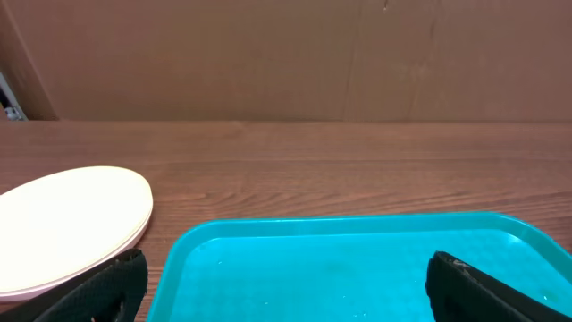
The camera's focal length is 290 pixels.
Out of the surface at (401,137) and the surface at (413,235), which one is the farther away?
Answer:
surface at (401,137)
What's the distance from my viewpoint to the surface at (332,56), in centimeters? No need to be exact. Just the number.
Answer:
56
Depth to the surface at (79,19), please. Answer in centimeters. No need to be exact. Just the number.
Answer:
54
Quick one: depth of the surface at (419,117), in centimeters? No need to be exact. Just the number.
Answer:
64
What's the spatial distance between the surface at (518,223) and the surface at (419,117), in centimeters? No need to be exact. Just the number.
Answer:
34
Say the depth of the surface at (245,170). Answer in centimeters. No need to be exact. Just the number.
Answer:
45
